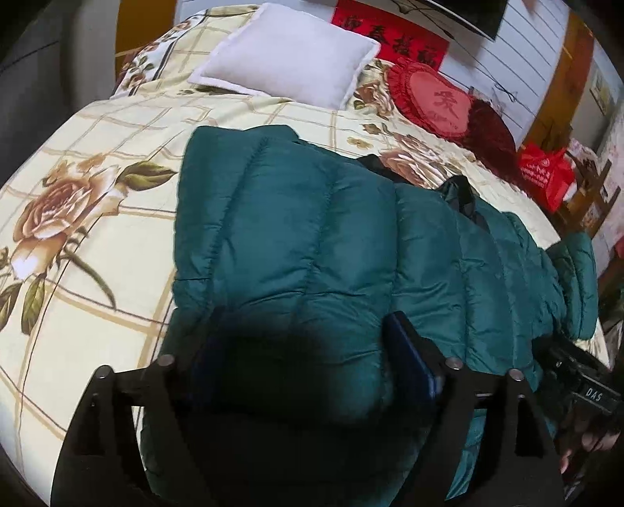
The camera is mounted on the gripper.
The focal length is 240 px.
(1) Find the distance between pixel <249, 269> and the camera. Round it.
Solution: approx. 11 cm
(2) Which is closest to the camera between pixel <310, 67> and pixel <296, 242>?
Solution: pixel <296, 242>
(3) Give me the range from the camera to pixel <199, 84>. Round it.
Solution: approx. 44 cm
